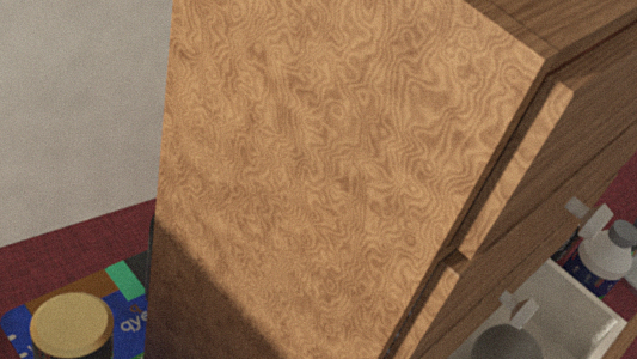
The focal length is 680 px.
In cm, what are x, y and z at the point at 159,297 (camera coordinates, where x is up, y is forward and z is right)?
(-9.2, 54.1, -12.3)

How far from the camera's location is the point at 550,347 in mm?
713

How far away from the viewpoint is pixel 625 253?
0.706 m

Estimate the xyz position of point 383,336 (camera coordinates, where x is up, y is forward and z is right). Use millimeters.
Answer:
(-83, 355, 34)

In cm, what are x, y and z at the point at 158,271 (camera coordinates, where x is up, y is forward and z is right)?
(-6.9, 52.2, -11.9)

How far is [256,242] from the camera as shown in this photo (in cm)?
40.6

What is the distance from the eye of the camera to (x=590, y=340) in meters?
0.687

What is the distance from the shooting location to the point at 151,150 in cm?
117.3

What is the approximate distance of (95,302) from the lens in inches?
19.80

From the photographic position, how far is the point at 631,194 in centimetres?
96.0

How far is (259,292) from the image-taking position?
428mm

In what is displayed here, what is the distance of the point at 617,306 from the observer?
31.38 inches
